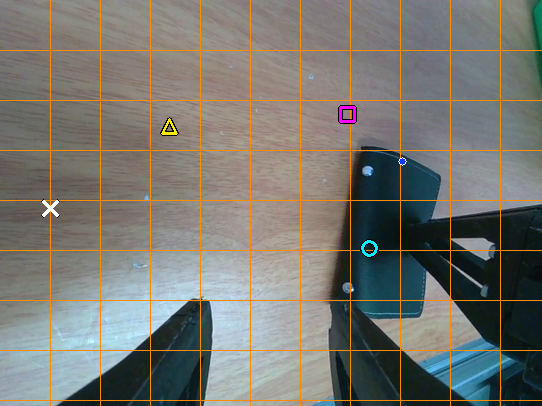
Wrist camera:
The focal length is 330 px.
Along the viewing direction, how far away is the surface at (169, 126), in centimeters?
14.6 cm
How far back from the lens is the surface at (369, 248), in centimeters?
20.2 cm
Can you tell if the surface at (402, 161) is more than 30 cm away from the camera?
No
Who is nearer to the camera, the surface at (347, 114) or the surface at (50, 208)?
The surface at (50, 208)
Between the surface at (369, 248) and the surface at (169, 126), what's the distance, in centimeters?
13.4 cm
